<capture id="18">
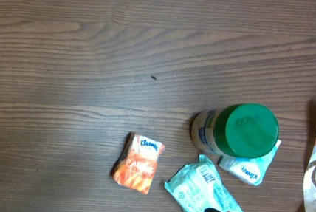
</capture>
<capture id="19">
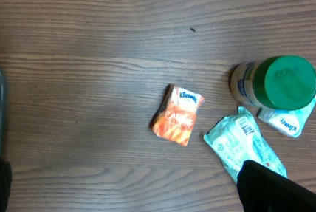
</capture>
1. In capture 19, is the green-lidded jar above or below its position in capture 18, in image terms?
Above
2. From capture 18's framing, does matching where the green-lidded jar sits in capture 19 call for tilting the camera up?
No
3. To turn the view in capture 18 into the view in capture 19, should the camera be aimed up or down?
Down
